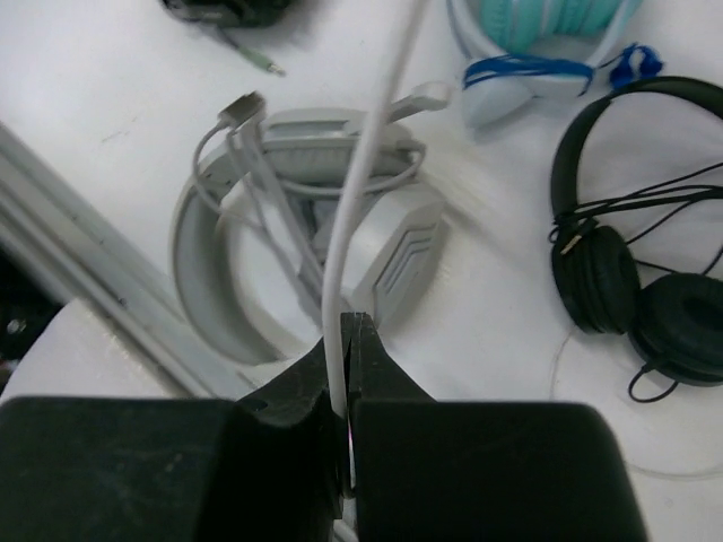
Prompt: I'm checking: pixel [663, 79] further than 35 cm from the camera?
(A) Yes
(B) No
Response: (B)

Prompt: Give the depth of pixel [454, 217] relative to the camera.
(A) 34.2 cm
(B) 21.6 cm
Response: (A)

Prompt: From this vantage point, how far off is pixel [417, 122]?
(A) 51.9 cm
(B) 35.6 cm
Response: (B)

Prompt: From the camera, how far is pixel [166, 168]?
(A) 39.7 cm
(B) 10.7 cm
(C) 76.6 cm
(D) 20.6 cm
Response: (A)

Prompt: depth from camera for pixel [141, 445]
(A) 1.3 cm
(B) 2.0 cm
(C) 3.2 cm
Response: (C)

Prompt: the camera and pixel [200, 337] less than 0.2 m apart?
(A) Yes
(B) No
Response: (B)

